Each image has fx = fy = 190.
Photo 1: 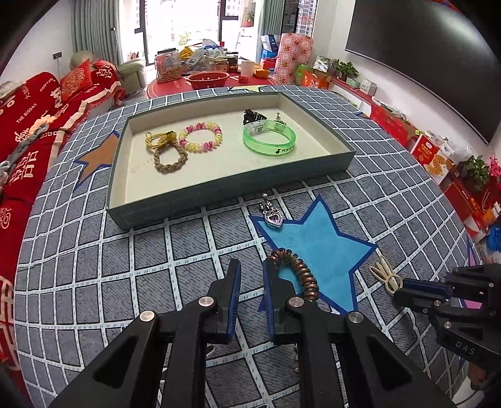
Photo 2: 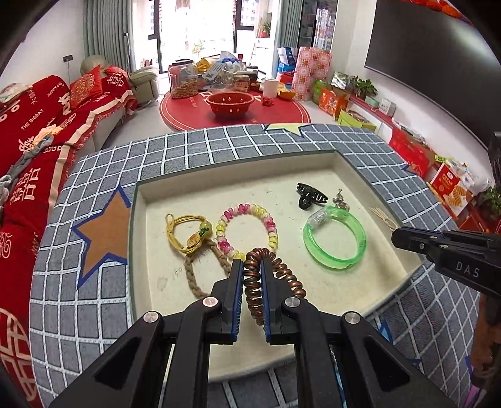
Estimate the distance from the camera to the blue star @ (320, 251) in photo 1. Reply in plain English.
In camera coordinates, the blue star @ (320, 251) in photo 1 has a depth of 0.170m.

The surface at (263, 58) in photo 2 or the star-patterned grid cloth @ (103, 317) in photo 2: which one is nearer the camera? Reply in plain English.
Between the surface at (263, 58) in photo 2 and the star-patterned grid cloth @ (103, 317) in photo 2, the one more in the foreground is the star-patterned grid cloth @ (103, 317) in photo 2.

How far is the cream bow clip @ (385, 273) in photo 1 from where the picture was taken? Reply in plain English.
The distance between the lens and the cream bow clip @ (385, 273) in photo 1 is 0.155m.

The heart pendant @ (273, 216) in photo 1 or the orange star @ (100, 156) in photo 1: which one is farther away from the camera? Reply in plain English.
Of the pair the heart pendant @ (273, 216) in photo 1 and the orange star @ (100, 156) in photo 1, the one farther out is the orange star.

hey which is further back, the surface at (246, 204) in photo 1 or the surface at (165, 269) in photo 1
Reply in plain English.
Checking the surface at (246, 204) in photo 1 against the surface at (165, 269) in photo 1, the farther from the camera turns out to be the surface at (246, 204) in photo 1.

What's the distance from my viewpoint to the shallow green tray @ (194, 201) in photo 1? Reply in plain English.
Looking through the camera, the shallow green tray @ (194, 201) in photo 1 is about 0.175m away.

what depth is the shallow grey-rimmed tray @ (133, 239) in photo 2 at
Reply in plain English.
The camera sees the shallow grey-rimmed tray @ (133, 239) in photo 2 at a depth of 0.158m.

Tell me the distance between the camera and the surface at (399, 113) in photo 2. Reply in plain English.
The surface at (399, 113) in photo 2 sits 1.395m from the camera.

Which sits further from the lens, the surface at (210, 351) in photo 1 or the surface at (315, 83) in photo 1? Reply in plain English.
As for the surface at (315, 83) in photo 1 and the surface at (210, 351) in photo 1, the farther away is the surface at (315, 83) in photo 1.

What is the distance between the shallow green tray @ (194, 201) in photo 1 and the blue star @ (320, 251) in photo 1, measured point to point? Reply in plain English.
distance from the shallow green tray @ (194, 201) in photo 1 to the blue star @ (320, 251) in photo 1 is roughly 0.126m

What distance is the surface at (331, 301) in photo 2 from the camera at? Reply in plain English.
The range from the camera to the surface at (331, 301) in photo 2 is 0.160m.

